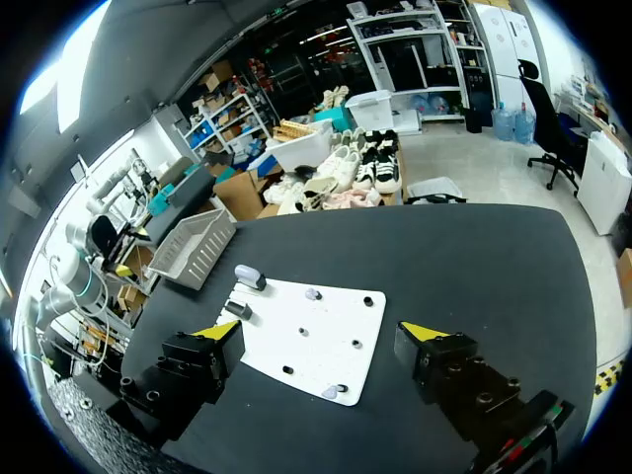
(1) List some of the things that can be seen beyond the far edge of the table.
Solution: Shoes, storage bins, shelves, an office chair, water bottles
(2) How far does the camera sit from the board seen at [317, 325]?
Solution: 28.2 cm
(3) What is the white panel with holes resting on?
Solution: The dark table
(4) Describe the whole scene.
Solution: A dark table with a rounded edge stands in a busy lab or workshop, with two black grippers with yellow markings reaching in from the near side. A white panel with dark holes and a few small objects lies on the table. Behind it are a pile of shoes, shelves of boxes, an office chair and white robot arms.
